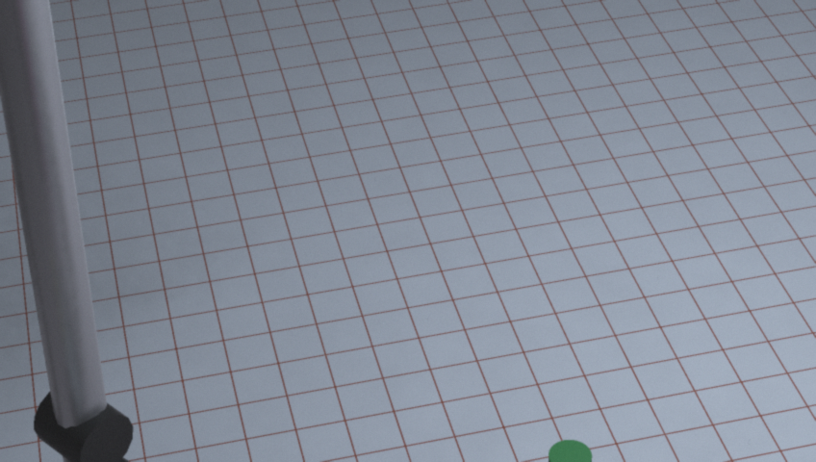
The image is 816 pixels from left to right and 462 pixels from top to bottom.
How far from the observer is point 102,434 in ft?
4.313

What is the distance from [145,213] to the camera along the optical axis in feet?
5.607

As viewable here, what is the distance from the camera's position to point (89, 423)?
130.7 cm

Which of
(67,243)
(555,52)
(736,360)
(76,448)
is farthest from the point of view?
(555,52)

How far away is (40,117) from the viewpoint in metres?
1.145

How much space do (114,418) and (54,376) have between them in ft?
0.203

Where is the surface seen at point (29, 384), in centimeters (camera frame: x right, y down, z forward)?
(-33.6, 13.6, 151.8)

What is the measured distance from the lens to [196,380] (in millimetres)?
1516

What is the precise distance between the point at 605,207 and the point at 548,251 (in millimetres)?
91

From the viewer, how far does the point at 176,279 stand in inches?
64.03

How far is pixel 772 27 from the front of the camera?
6.396 ft

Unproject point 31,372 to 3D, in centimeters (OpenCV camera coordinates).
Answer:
(-33.7, 12.6, 153.1)

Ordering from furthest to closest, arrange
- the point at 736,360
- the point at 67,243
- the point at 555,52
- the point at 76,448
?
the point at 555,52 > the point at 736,360 > the point at 76,448 > the point at 67,243

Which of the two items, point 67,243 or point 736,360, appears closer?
point 67,243

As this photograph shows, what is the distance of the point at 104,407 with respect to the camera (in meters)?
1.320

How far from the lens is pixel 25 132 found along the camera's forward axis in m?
1.150

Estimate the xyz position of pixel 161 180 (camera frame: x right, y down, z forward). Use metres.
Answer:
(-0.253, -0.052, 1.751)

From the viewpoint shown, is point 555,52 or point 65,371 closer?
point 65,371

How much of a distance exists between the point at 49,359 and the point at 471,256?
1.627 ft

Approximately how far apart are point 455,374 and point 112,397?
0.994 feet

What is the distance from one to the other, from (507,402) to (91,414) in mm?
372

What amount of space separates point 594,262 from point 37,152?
2.106ft
